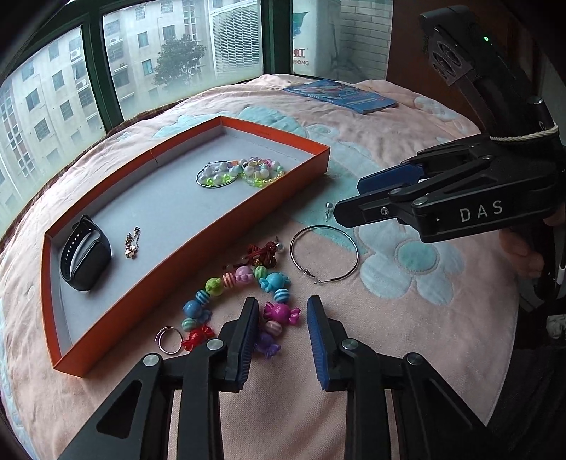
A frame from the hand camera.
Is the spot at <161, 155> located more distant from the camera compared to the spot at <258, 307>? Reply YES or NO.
YES
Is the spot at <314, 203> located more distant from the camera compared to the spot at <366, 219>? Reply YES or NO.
YES
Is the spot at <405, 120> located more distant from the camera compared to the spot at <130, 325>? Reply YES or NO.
YES
